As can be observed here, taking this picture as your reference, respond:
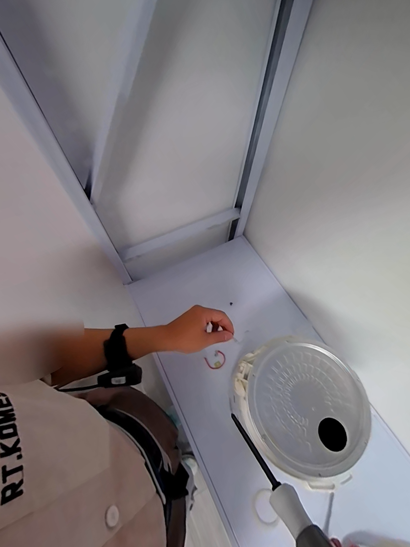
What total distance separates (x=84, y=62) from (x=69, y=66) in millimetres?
28

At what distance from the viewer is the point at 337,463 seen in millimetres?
329

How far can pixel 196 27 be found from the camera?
299 mm

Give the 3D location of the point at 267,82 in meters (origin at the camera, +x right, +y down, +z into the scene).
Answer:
(0.114, -0.344, 0.414)

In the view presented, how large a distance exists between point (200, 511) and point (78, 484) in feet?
4.774

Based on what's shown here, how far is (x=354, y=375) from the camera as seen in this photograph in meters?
0.383

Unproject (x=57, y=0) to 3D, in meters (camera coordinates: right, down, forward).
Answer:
(-0.117, -0.218, 0.183)

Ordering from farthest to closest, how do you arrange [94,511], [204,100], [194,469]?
[194,469], [204,100], [94,511]

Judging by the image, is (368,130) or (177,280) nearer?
(368,130)

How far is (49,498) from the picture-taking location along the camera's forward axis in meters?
0.189

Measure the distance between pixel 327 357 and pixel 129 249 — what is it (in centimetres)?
50.0

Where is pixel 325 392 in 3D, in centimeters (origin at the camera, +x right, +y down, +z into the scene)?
(19.7, 19.5, 37.5)

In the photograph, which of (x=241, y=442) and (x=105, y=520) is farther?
(x=241, y=442)

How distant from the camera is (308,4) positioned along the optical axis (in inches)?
12.27

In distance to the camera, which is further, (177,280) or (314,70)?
(177,280)

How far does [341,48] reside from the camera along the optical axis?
1.170 feet

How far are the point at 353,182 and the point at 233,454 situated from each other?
2.088 ft

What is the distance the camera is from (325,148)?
0.476 meters

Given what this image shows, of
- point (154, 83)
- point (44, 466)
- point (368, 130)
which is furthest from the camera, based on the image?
point (368, 130)

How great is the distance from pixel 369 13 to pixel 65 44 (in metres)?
0.411

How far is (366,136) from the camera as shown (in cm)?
43.2

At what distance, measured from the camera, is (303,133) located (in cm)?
46.2

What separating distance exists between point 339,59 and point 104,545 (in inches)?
27.23
